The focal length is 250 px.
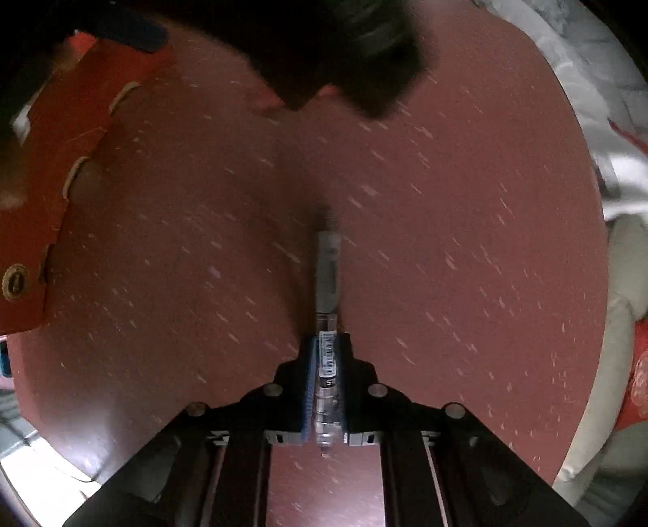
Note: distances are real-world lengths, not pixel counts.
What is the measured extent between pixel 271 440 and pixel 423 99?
22.1cm

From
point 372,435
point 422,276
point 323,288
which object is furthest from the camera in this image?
point 422,276

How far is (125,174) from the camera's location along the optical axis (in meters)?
0.128

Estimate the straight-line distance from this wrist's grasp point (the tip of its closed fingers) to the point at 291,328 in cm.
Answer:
2.2

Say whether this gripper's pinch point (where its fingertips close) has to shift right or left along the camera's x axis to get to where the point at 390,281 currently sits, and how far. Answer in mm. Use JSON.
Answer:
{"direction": "right", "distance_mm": 35}

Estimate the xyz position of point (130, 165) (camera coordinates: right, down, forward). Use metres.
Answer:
(-0.145, -0.083, 0.129)

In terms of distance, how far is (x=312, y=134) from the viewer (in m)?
0.137

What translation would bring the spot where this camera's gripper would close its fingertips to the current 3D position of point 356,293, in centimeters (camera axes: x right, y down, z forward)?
(1.5, -2.8, 0.6)

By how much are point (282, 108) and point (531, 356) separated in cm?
26.2

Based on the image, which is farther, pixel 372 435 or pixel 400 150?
pixel 400 150

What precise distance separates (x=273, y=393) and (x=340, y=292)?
0.225 feet

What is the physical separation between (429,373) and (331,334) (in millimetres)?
71

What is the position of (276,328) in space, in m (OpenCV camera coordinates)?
(-0.027, 0.028, 0.132)

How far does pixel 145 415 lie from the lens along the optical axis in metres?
0.123

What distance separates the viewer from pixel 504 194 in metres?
0.145

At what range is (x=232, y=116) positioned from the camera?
134 millimetres

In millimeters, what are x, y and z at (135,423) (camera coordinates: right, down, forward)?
(-143, 109, 122)

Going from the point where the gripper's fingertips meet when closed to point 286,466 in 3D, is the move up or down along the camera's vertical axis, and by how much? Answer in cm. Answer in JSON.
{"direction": "down", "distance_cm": 8.8}

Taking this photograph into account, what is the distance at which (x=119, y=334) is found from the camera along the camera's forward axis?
0.124 m

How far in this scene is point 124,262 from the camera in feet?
0.415

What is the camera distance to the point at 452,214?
0.462 feet

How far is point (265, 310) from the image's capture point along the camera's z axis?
0.132 m

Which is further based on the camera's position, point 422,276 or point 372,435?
point 422,276

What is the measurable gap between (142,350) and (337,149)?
17.8 centimetres

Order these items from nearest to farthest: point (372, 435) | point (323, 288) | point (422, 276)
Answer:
point (372, 435), point (323, 288), point (422, 276)

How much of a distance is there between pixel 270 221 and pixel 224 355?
80 millimetres

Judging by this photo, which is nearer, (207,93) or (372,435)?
(372,435)
